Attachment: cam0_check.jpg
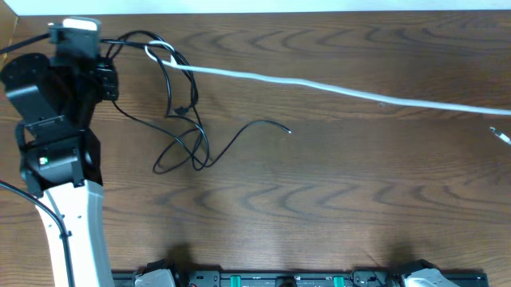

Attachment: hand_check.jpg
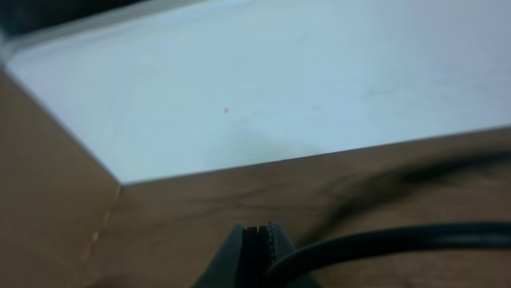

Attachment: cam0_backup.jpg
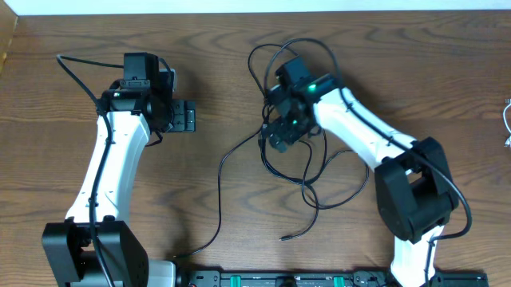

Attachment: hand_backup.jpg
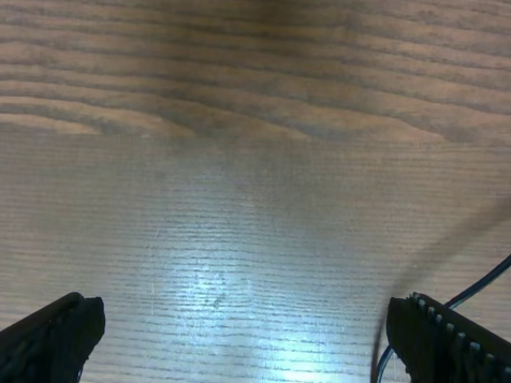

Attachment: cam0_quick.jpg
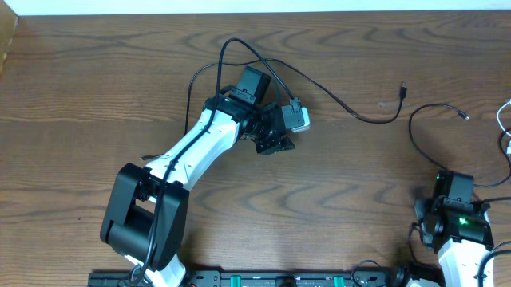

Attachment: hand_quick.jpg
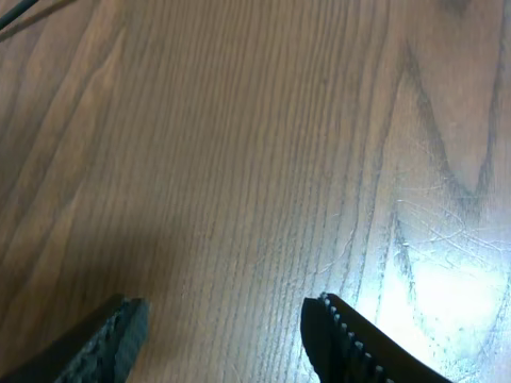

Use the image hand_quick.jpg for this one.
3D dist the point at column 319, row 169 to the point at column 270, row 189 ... 32 mm
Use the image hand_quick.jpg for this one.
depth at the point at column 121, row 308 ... 87 mm
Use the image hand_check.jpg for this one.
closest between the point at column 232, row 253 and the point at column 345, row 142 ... the point at column 232, row 253
